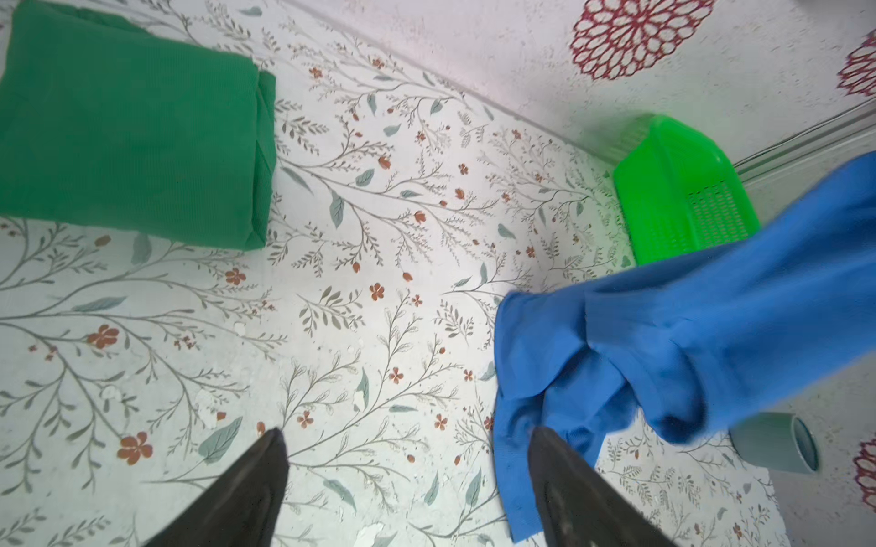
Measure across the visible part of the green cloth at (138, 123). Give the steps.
Physical size: about 15.2 cm
Edges: (122, 228), (152, 35)
Size in pixels = sqrt((152 - 122)^2 + (228 - 35)^2) = 195 px
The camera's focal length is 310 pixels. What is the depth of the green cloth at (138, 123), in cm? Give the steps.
Distance = focal length * physical size / size in pixels = 310 * 15.2 / 195 = 24.2 cm
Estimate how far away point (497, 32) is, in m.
0.437
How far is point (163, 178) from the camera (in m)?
0.222
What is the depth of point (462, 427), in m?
0.308
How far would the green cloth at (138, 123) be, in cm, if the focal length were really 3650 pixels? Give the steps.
Distance = focal length * physical size / size in pixels = 3650 * 15.2 / 195 = 284.5 cm
